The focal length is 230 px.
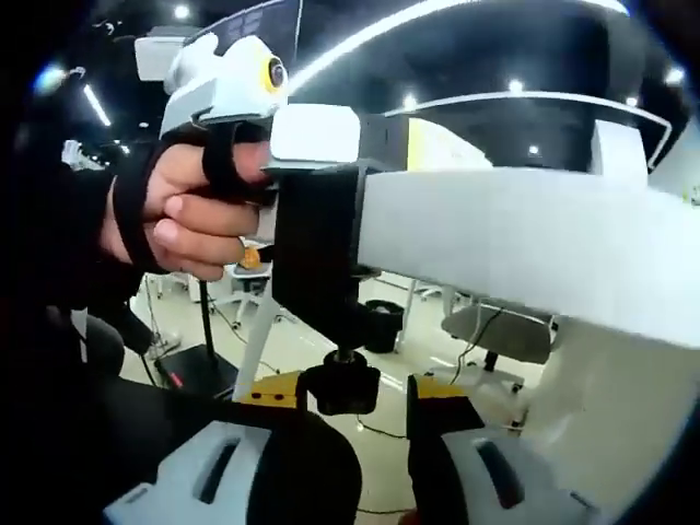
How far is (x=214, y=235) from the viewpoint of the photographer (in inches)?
4.01

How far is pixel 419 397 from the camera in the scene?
0.08 metres

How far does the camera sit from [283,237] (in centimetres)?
8.7

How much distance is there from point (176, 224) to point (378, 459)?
0.89 m

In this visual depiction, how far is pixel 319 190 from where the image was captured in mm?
71

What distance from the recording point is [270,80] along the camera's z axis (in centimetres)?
9.7

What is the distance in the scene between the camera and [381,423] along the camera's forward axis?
78.9 cm

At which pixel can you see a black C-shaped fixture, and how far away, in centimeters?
[317,252], 7.2 centimeters

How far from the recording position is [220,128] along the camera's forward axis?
0.07 m

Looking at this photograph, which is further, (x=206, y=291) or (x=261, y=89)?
(x=206, y=291)

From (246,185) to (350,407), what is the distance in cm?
10.6

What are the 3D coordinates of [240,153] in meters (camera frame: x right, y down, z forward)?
(-0.049, -0.044, 0.077)

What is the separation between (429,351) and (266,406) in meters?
1.55

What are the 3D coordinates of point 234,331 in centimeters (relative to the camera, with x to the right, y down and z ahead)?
(-82.6, 45.6, 131.2)

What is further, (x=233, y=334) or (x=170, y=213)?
(x=233, y=334)

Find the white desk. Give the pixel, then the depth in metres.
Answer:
(525, 252), 0.033 metres

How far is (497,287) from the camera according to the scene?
0.121ft

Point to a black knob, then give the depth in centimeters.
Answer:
[340,387], 9.1 centimeters

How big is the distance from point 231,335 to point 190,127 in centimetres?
151.1

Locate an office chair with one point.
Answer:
[498, 323]
